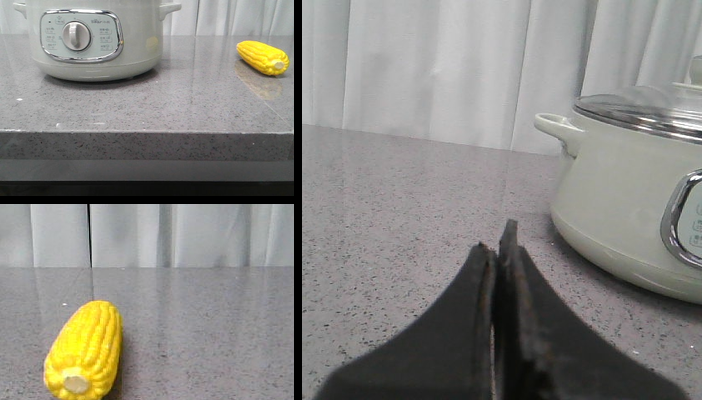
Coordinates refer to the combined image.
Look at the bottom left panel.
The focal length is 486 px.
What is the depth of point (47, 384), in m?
0.333
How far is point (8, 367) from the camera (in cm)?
41.4
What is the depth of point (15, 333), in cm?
49.4
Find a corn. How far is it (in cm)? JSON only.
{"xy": [83, 352], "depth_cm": 32.9}
